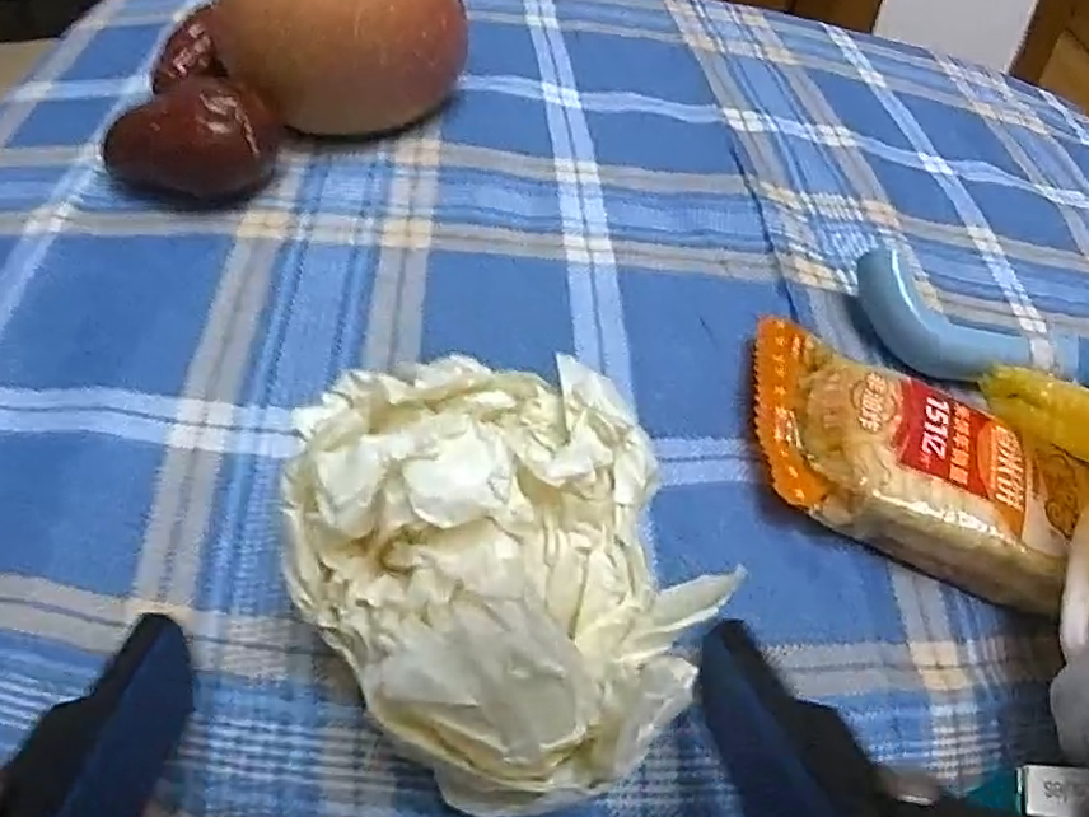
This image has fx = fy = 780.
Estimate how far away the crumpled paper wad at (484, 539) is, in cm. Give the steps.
Physical size ≈ 6.6 cm
Edges: (374, 370), (634, 770)
Size in the image = sqrt((634 - 374)^2 + (770 - 370)^2) = 477 px
Distance = focal length * physical size / size in the image = 780 * 6.6 / 477 = 10.8 cm
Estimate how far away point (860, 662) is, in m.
0.13
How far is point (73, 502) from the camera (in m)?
0.14
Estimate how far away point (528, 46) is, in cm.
27.5
